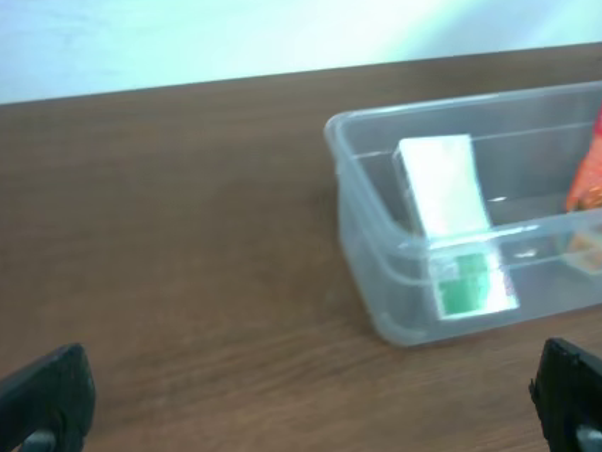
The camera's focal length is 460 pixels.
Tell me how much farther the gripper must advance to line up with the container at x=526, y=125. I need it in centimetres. 27.2 cm.
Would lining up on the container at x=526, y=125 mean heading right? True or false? True.
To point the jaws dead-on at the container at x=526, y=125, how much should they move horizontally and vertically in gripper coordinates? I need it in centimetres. 15.9 cm right, 2.9 cm down.
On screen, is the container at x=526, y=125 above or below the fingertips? Above.
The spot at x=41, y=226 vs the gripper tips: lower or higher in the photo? Higher.
